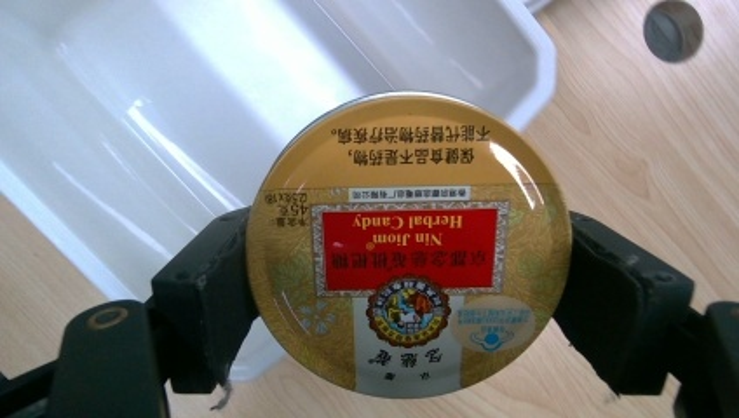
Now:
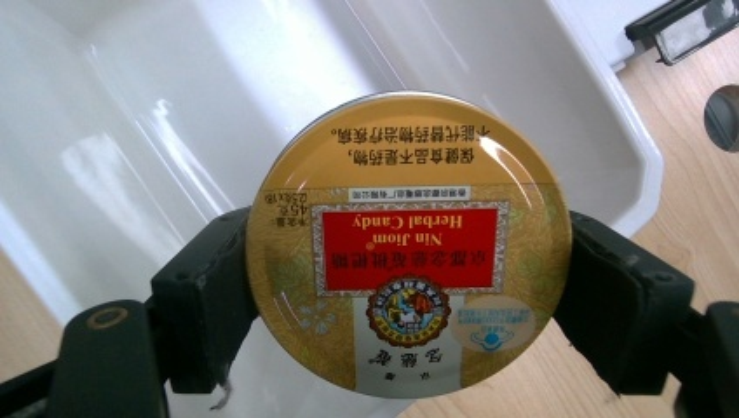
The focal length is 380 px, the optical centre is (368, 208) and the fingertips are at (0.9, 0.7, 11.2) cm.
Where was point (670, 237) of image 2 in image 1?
[625, 151]
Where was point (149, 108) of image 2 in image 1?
[129, 105]
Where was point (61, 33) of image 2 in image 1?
[31, 34]
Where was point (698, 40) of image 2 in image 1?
out of view
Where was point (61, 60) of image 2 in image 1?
[38, 59]
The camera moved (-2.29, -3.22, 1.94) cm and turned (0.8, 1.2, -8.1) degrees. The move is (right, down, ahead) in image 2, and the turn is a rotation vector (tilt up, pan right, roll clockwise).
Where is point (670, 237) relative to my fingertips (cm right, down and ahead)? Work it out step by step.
Match in image 1: (625, 151)
Lens distortion: small
Corrected for the turn = (625, 151) rotated by (-0.8, -1.2, 8.1) degrees = (618, 193)
Shift in x = 618 - 670 = -52 px
Pixels from centre = 618 - 368 = 250 px
Depth = (focal length × move right - pixels from centre × move ahead) / shift = (380 × (-2.29) - 250 × 1.94) / (-52) = (-870.2 - 485) / (-52) = -1355.2 / (-52) = 26.1 cm
Right of the camera ≈ 20.9 cm
Down from the camera ≈ 2.0 cm
From the fingertips = (right, down, depth) - fingertips = (20.9, 2.0, 26.1) - (0.9, 0.7, 11.2) = (20.0, 1.3, 14.9) cm
Is that point where the fingertips would close? no
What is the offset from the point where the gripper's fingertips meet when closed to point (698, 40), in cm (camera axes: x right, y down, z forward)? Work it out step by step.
Match in image 1: out of view, so can't triangulate
Depth ≈ 24.2 cm
Right of the camera = (x - centre x) × depth / focal length = (698 - 368) × 24.2 / 380 = 21.0 cm
Down from the camera = (y - centre y) × depth / focal length = (40 - 208) × 24.2 / 380 = -10.7 cm
From the fingertips = (right, down, depth) - fingertips = (21.0, -10.7, 24.2) - (0.9, 0.7, 11.2) = (20.1, -11.4, 13.0) cm
Is that point where the fingertips would close? no
